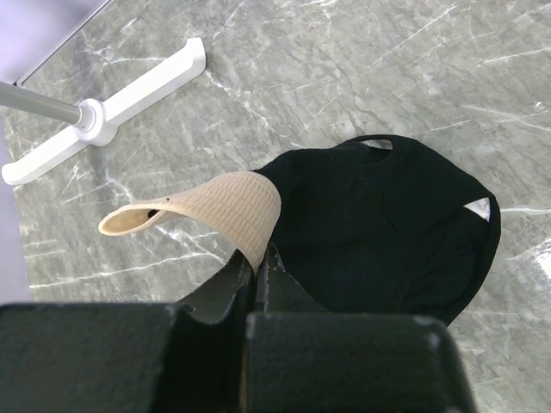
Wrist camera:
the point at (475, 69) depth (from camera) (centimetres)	28.2
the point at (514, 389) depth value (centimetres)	24.7
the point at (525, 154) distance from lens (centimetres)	26.1
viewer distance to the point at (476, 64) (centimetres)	28.2
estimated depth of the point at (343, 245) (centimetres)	28.3
